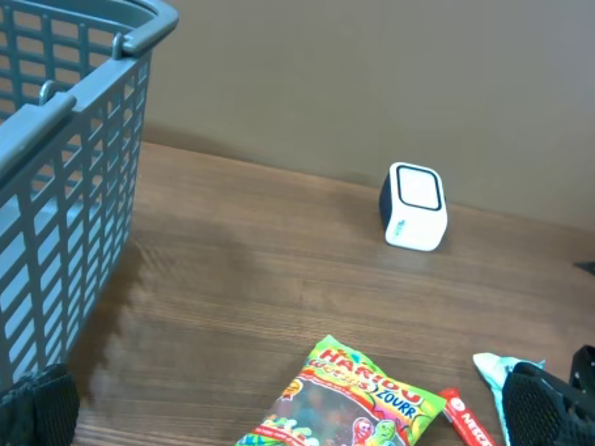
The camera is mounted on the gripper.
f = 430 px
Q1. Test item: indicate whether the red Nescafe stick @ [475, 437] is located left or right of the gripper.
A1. right

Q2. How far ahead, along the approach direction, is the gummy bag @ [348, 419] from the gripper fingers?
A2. approximately 18.8 centimetres

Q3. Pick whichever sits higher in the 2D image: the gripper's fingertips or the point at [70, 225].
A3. the point at [70, 225]

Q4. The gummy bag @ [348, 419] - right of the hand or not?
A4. yep

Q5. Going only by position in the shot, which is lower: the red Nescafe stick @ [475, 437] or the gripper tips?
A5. the red Nescafe stick @ [475, 437]

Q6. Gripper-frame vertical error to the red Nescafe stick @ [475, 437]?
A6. down 28.7 centimetres

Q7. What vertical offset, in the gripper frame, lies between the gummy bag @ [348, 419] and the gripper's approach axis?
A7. down 23.0 centimetres

